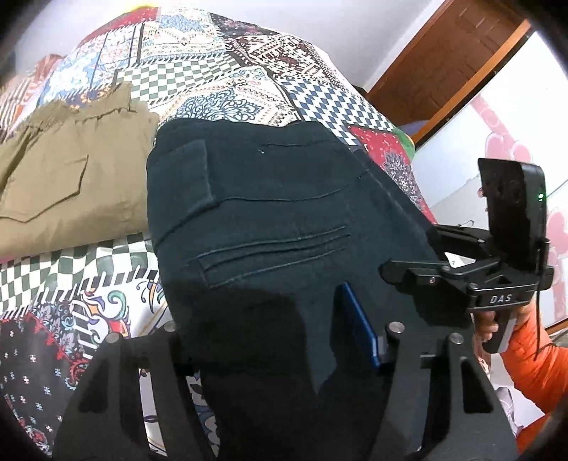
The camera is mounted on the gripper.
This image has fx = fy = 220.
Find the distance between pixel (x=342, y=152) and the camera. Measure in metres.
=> Around 0.176 metres.
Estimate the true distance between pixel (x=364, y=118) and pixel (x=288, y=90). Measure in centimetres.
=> Around 15.5 centimetres.
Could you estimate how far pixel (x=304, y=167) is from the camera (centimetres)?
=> Approximately 14.5 centimetres.
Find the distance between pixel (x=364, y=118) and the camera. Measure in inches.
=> Around 12.8 inches.
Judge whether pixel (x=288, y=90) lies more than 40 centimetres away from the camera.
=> No
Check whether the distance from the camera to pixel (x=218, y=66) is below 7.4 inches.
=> No
